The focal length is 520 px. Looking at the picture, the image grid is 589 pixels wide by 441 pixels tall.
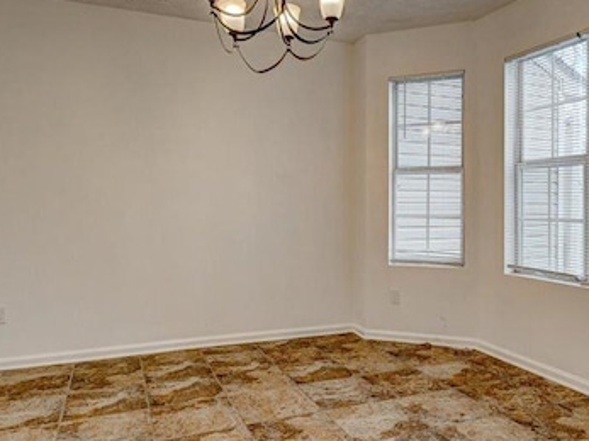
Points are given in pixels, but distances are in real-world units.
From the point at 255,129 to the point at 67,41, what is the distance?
62.2 inches

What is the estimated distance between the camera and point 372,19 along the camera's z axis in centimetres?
427

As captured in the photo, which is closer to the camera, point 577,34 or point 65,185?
point 577,34

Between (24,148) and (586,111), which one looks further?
(24,148)

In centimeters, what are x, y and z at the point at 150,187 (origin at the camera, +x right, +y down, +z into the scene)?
(-116, -27, 436)

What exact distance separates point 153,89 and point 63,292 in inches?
68.6

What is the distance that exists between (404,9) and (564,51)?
1.26 meters

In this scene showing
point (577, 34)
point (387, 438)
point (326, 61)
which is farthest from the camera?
point (326, 61)

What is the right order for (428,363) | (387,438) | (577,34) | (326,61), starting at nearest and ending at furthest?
(387,438) < (577,34) < (428,363) < (326,61)

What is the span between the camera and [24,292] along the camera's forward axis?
4.08 m

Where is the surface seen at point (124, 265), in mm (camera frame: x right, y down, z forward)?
(-1336, 355, 4307)

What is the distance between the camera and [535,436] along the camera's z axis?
104 inches

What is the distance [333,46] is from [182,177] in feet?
6.10

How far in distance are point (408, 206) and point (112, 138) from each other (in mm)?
2535

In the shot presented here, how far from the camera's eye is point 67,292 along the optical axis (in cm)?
417

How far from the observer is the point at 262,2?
399 centimetres

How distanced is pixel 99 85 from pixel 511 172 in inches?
130

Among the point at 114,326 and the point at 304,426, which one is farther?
the point at 114,326

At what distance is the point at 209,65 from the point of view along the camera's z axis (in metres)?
4.50

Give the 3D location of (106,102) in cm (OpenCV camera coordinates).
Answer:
(-146, -93, 423)

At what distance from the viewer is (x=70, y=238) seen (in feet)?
13.7

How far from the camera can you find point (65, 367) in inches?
161

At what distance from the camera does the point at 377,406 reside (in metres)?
3.14
